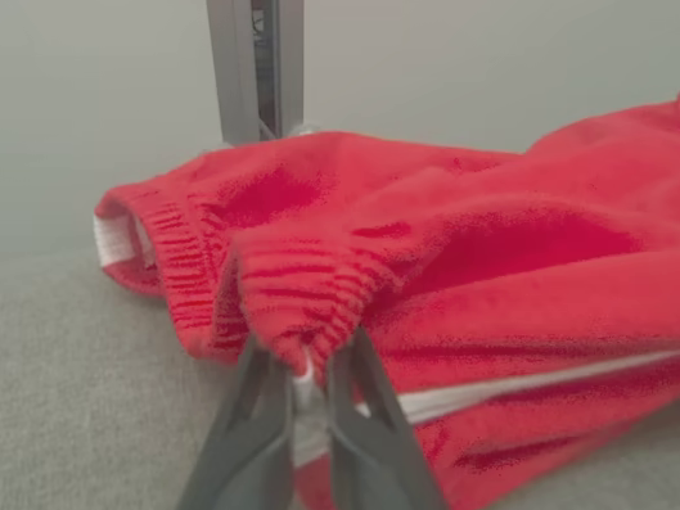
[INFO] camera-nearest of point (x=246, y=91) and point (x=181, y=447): point (x=181, y=447)
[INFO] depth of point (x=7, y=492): 16 centimetres
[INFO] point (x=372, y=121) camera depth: 54 centimetres
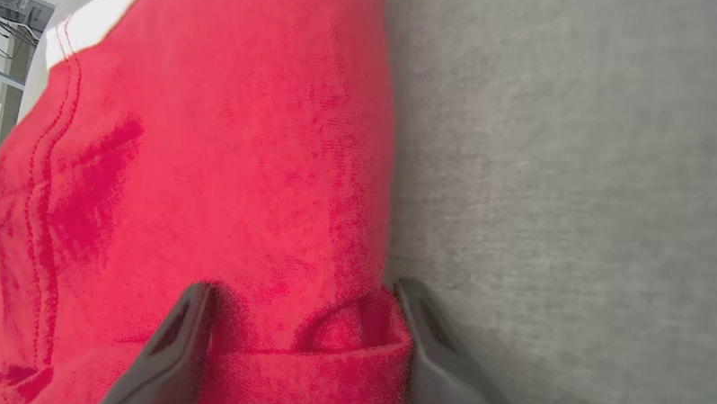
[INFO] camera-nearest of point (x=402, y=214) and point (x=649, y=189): point (x=649, y=189)
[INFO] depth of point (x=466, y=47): 10 centimetres
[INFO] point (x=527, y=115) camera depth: 9 centimetres
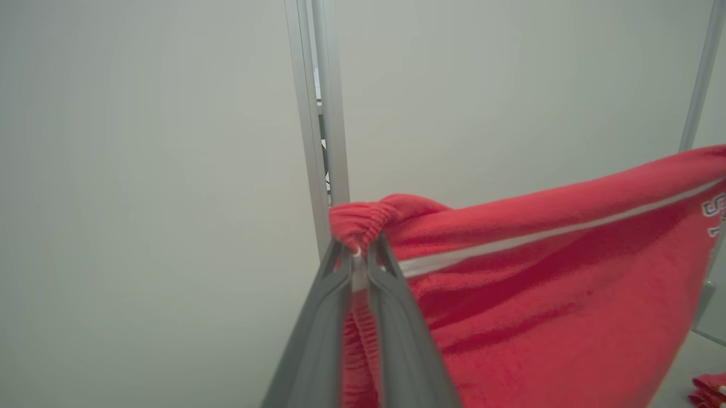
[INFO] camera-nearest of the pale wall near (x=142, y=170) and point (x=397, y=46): the pale wall near (x=142, y=170)
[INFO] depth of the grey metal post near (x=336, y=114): 51 centimetres
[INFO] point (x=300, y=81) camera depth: 47 centimetres
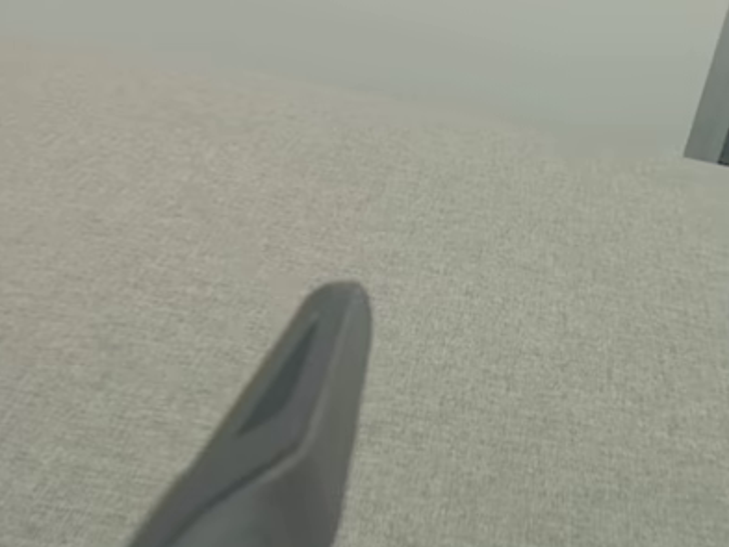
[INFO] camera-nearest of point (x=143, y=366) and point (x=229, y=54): point (x=143, y=366)
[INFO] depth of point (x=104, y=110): 43 centimetres
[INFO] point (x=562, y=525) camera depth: 23 centimetres
